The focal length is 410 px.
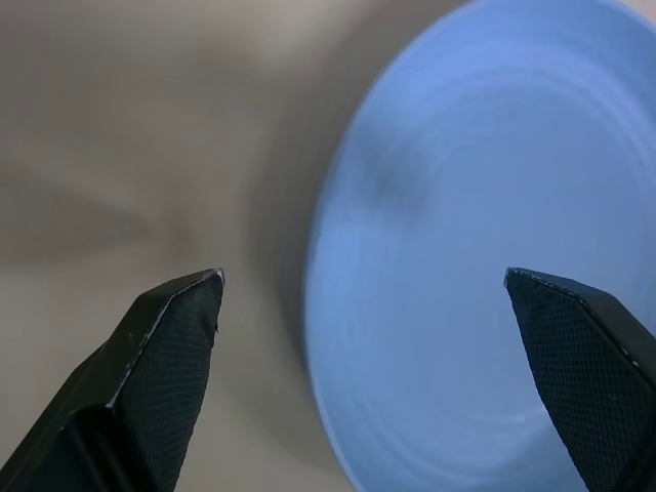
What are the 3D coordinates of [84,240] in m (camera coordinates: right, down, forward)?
(-0.063, -0.002, 0.105)

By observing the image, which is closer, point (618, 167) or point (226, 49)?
point (226, 49)

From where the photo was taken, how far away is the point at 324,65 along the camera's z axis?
12.4 centimetres

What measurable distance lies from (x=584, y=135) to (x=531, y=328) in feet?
0.372

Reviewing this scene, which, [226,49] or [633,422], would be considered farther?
[226,49]

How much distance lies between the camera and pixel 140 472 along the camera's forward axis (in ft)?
0.205

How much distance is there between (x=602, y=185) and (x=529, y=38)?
7.1 cm

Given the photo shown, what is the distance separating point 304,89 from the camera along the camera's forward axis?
0.401 ft

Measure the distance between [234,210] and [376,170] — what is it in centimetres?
4.5

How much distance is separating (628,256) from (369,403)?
0.444ft

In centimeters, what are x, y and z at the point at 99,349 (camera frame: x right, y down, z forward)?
(-3.9, 1.7, 6.8)

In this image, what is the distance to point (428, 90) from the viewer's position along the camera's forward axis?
0.427 ft

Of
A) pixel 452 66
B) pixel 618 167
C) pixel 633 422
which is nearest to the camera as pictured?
pixel 633 422

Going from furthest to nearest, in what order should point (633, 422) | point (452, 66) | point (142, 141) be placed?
point (452, 66)
point (142, 141)
point (633, 422)

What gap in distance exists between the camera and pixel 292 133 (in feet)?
0.400

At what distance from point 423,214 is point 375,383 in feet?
0.192

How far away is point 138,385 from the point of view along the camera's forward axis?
0.205 feet

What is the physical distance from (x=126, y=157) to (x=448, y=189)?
0.101 meters

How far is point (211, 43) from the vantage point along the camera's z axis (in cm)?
11.3

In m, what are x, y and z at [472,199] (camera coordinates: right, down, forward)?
(0.051, -0.018, 0.145)

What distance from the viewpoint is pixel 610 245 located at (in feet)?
0.567

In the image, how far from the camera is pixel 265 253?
12.0cm

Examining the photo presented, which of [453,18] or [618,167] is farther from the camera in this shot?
[618,167]
